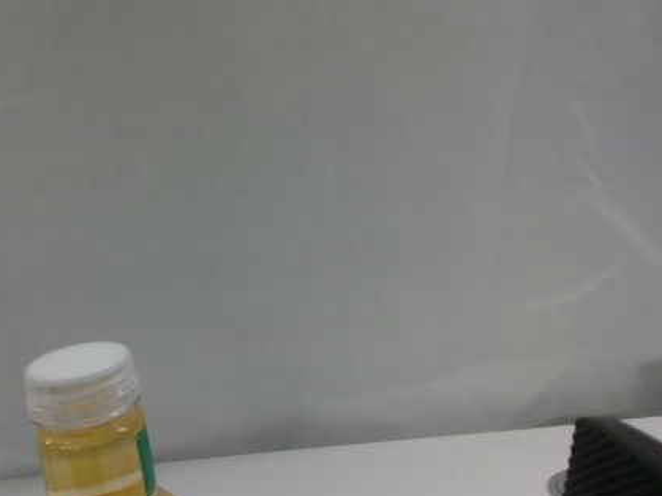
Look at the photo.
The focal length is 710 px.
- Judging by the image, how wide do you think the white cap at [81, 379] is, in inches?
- roughly 1.5 in
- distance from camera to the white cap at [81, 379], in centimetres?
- roughly 24.0 cm
